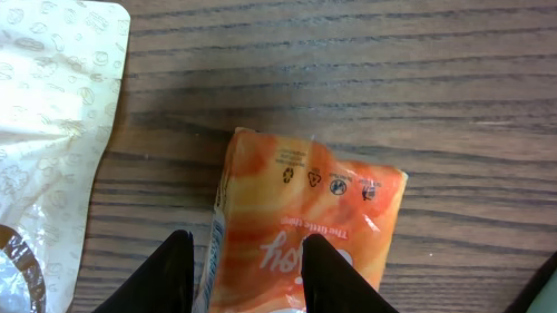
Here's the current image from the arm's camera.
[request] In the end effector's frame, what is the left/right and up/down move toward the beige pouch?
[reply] 3.0 in to the left and 1.6 in up should do it.
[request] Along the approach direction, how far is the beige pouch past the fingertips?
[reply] Around 1.5 in forward.
